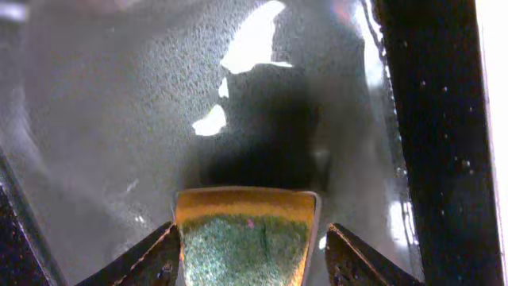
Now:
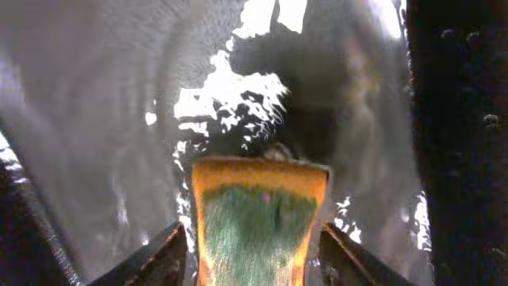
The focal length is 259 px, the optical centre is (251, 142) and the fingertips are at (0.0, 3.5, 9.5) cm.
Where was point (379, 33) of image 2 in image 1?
[364, 83]
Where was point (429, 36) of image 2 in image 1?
[409, 89]
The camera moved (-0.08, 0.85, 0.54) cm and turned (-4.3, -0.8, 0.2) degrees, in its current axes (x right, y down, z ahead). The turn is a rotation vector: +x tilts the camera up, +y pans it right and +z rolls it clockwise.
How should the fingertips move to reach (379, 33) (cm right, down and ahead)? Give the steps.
In image 1: (364, 83)
Lens distortion: small
Without the rotation = (364, 83) rotated by (4.3, 0.8, -0.2) degrees = (370, 61)
Shift in y = 61 − 33 = 28 px
Pixels from centre = 61 − 142 = -81 px
Depth = (focal length × move down − pixels from centre × move ahead) ÷ shift = (259 × 0.85 − (-81) × 0.54) ÷ 28 = (220.15 − (-43.74)) ÷ 28 = 263.89 ÷ 28 = 9.4 cm
Right of the camera = (x − centre x) × depth ÷ focal length = (379 − 251) × 9.4 ÷ 259 = 4.6 cm
Down from the camera = (y − centre y) × depth ÷ focal length = (33 − 142) × 9.4 ÷ 259 = -4.0 cm
From the fingertips = (right, down, depth) − fingertips = (4.6, -4.0, 9.4) − (0.0, 3.5, 9.5) = (4.6, -7.5, -0.1) cm
Would closing now pinch that exact spot? no
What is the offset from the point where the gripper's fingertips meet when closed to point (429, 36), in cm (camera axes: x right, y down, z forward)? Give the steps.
In image 1: (409, 89)
Lens distortion: small
Without the rotation = (409, 89) rotated by (4.3, 0.8, -0.2) degrees = (417, 67)
Shift in y = 67 − 36 = 31 px
Pixels from centre = 67 − 142 = -75 px
Depth = (focal length × move down − pixels from centre × move ahead) ÷ shift = (259 × 0.85 − (-75) × 0.54) ÷ 31 = (220.15 − (-40.5)) ÷ 31 = 260.65 ÷ 31 = 8.4 cm
Right of the camera = (x − centre x) × depth ÷ focal length = (429 − 251) × 8.4 ÷ 259 = 5.8 cm
Down from the camera = (y − centre y) × depth ÷ focal length = (36 − 142) × 8.4 ÷ 259 = -3.4 cm
From the fingertips = (right, down, depth) − fingertips = (5.8, -3.4, 8.4) − (0.0, 3.5, 9.5) = (5.8, -6.9, -1.1) cm
Would closing now pinch that exact spot? no
